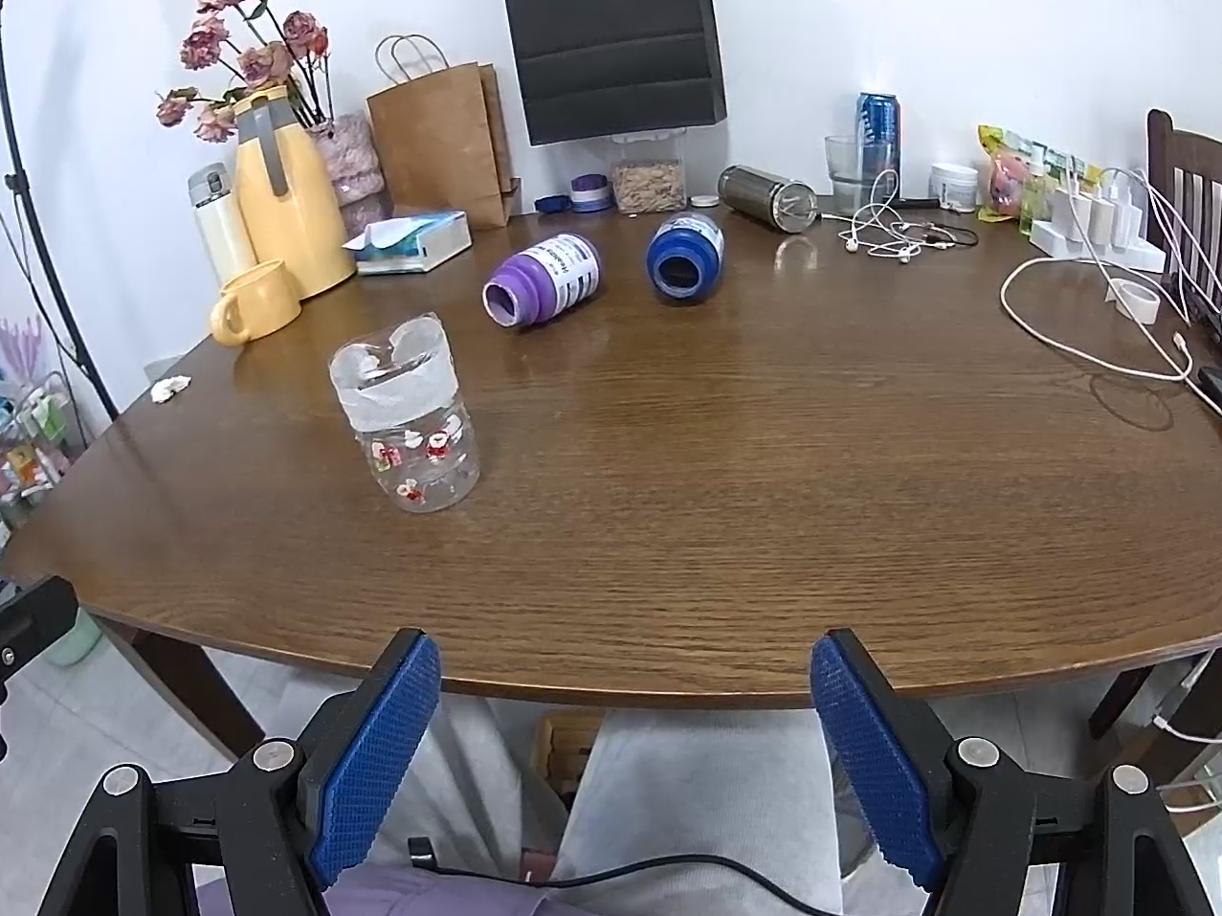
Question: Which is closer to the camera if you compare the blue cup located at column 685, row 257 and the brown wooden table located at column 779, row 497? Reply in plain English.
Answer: Pretty sure it's the brown wooden table.

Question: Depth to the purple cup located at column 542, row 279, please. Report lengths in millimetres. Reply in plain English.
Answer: Roughly 454 mm.

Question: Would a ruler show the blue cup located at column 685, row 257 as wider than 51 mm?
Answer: Yes.

